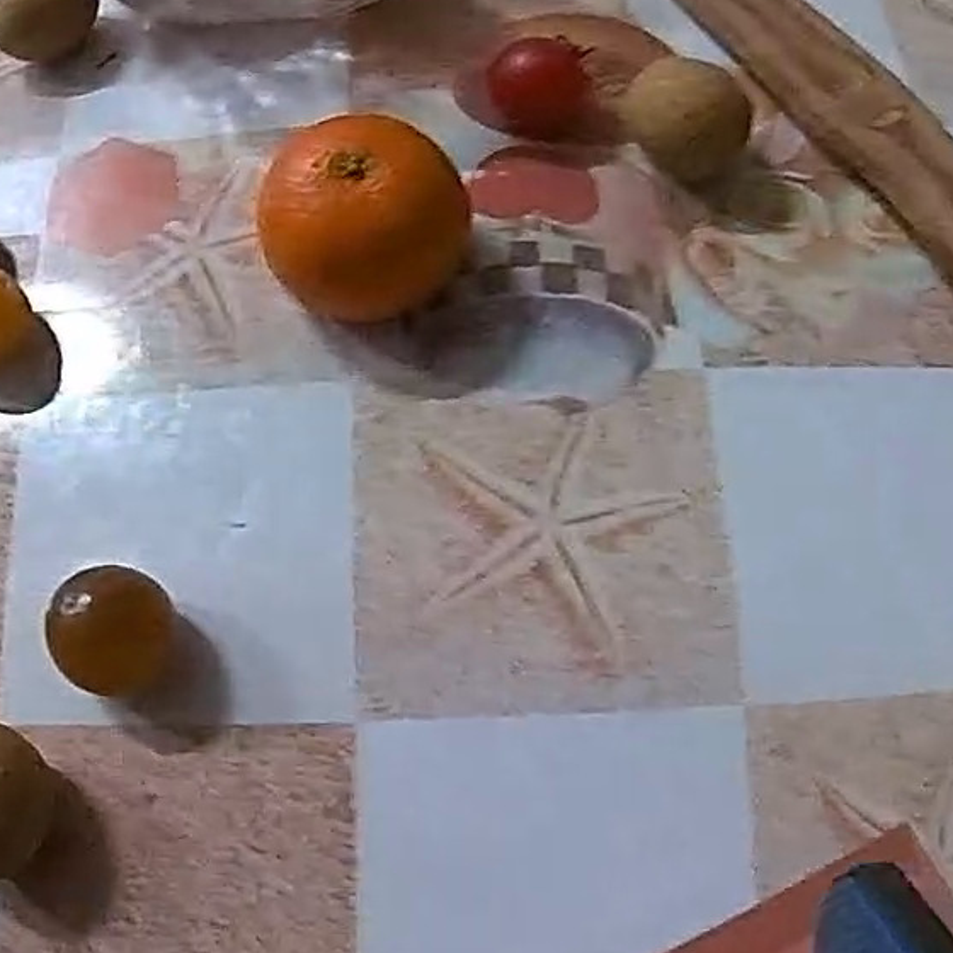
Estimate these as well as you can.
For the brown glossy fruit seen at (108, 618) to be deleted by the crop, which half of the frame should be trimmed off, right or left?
left
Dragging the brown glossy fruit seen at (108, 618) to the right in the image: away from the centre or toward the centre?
toward the centre
